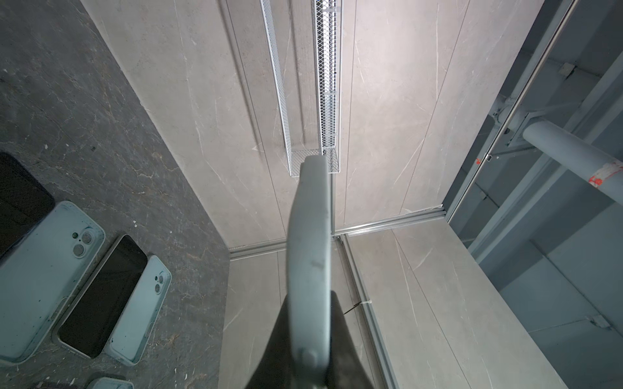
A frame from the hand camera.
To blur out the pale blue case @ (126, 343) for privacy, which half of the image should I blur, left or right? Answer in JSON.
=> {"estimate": "left"}
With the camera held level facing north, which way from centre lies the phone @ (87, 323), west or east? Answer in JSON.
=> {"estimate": "west"}
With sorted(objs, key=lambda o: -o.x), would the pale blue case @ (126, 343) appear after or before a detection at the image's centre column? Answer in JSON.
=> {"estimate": "after"}
